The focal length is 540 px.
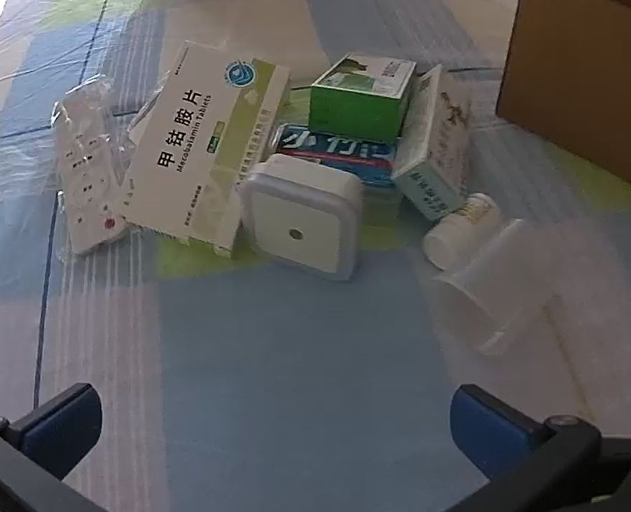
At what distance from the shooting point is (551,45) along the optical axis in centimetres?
32.2

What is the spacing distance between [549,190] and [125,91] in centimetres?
34.0

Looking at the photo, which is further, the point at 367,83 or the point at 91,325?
the point at 367,83

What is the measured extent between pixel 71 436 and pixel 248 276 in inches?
7.64

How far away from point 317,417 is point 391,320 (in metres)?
0.068

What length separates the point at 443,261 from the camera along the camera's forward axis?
0.302 m

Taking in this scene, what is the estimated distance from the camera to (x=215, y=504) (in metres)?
0.231

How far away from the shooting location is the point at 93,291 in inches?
11.76

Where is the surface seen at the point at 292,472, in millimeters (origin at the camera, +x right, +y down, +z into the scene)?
(-10, 103, 241)

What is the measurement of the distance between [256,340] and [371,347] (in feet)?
0.200

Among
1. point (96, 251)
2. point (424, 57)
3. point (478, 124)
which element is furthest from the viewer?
point (424, 57)

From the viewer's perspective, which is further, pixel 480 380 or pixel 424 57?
pixel 424 57

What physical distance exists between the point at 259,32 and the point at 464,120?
0.222 meters

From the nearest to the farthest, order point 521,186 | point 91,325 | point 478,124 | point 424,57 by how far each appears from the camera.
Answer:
point 91,325
point 521,186
point 478,124
point 424,57

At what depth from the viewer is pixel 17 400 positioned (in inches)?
10.08

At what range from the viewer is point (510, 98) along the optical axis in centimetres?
37.7

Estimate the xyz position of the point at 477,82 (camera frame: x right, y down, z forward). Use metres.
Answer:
(0.137, -0.145, 0.421)

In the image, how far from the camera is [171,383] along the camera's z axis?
10.50 inches

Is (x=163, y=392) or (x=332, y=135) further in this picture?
(x=332, y=135)

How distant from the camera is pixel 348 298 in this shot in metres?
0.298

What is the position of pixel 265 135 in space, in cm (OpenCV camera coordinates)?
(-2.9, -7.0, 30.8)

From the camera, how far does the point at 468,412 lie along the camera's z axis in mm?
127

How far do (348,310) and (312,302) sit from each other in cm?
2.1
